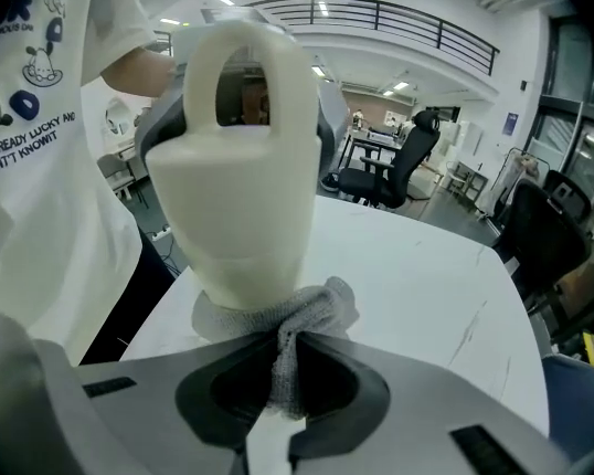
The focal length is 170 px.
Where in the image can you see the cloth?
(297, 309)

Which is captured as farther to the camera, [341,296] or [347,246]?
[347,246]

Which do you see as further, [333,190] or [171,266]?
[333,190]

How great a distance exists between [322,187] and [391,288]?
2.12 metres

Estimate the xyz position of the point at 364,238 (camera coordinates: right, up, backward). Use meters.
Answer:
(0.130, 0.000, -0.309)

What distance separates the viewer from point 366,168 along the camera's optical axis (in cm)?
155.0

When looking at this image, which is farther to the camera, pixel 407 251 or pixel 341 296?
pixel 407 251

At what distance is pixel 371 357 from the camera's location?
154 mm

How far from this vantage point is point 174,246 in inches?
48.13

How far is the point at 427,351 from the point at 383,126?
2.15 metres

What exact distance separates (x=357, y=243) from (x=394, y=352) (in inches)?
7.38

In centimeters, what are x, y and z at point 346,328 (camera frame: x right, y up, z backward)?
(6.0, -10.9, -18.1)

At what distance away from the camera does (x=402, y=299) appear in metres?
0.21

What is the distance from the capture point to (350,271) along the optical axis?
9.77 inches

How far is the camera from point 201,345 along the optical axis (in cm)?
14.1

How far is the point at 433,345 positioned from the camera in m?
0.16

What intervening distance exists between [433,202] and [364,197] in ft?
7.10

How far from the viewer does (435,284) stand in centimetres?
23.3
